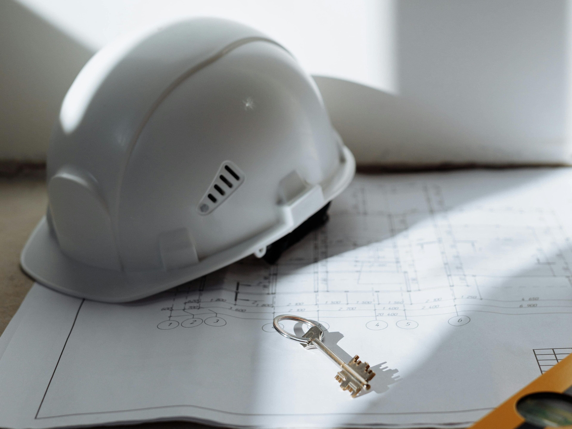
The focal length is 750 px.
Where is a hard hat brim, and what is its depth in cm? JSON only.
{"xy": [150, 281], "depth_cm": 57.4}
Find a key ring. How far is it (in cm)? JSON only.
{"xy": [294, 319], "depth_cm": 55.7}
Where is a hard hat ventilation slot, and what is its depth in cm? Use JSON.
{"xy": [221, 187], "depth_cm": 56.3}
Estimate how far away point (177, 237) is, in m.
0.56
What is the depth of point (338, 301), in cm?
58.3
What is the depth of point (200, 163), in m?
0.55
